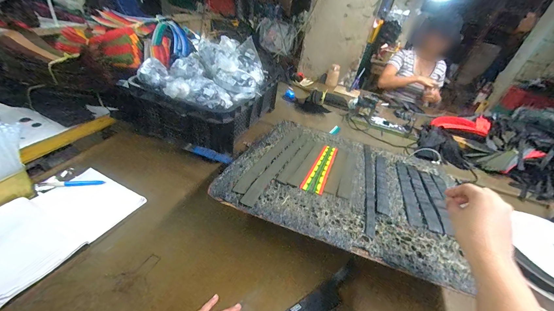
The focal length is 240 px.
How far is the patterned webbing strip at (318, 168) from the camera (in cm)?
64.1
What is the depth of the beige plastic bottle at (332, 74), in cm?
170.1
